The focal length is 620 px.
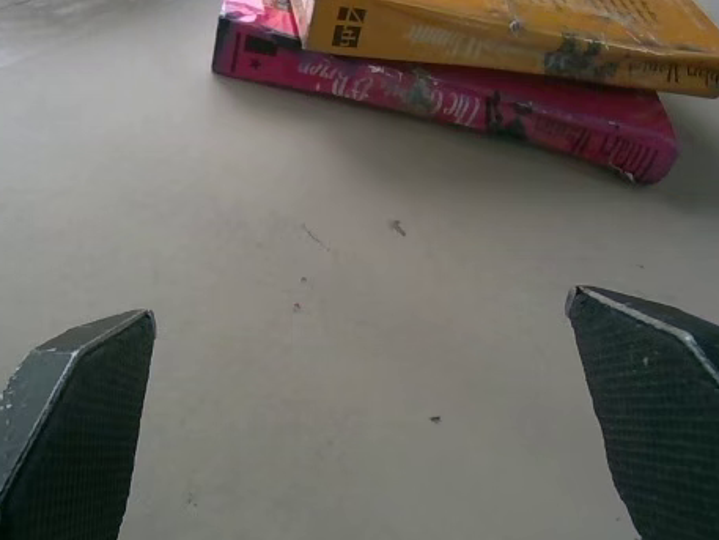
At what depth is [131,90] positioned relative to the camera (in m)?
0.231

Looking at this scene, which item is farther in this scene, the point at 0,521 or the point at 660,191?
the point at 660,191

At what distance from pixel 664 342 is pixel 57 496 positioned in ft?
0.238

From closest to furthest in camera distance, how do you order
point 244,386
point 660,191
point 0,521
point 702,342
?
1. point 0,521
2. point 702,342
3. point 244,386
4. point 660,191

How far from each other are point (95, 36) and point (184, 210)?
0.102 meters

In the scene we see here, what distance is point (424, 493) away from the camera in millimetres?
159

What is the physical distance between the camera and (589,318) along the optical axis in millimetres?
99

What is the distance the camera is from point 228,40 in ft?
0.847

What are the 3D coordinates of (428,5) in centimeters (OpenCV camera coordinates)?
(2.8, -11.1, 26.7)

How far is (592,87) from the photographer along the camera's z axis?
31.4cm

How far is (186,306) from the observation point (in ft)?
0.570

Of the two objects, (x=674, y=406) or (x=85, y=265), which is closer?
(x=674, y=406)

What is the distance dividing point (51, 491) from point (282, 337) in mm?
117

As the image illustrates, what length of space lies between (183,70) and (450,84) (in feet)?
0.379

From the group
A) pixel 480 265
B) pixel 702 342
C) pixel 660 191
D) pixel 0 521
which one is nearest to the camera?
pixel 0 521

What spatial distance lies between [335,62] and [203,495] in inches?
7.63

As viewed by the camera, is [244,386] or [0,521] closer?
[0,521]

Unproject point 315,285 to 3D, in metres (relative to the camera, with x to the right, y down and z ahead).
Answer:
(-0.014, 0.005, 0.195)

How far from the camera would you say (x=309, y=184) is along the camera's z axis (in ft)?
0.746

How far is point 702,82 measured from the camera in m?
0.323

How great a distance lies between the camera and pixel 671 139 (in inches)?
11.82

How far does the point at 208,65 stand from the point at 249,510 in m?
0.186

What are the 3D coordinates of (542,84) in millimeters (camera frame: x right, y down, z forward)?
(84, -87, 301)
